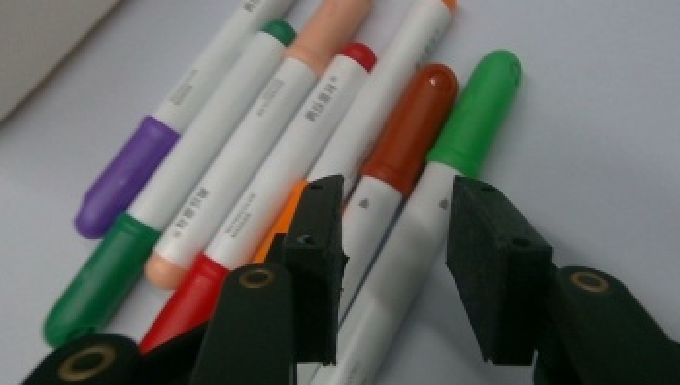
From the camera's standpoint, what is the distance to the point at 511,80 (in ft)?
0.451

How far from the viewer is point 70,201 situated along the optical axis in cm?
16.8

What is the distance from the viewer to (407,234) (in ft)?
0.418

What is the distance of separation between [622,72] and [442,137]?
70 mm

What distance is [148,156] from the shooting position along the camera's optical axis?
152mm

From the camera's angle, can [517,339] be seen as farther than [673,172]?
No

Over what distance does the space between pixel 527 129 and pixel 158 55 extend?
0.152m

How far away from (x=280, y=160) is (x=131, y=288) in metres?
0.071

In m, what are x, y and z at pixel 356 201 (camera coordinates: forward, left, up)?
(0.133, -0.005, -0.003)

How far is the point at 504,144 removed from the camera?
0.143 meters

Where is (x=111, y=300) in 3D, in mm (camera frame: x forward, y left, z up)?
(144, 76, -36)

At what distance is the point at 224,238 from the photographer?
0.448ft

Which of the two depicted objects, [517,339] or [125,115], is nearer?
[517,339]

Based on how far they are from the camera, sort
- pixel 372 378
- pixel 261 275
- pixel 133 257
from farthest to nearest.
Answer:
pixel 133 257, pixel 372 378, pixel 261 275

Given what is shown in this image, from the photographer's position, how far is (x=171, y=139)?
0.504ft

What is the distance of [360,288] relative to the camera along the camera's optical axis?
0.131 m

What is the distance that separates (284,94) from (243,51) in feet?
0.089

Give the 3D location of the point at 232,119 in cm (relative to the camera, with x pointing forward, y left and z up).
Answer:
(15.2, 3.9, 2.6)

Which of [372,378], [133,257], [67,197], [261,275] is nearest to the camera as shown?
[261,275]

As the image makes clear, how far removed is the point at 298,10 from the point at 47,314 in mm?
142

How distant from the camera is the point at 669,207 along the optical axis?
12.7 cm
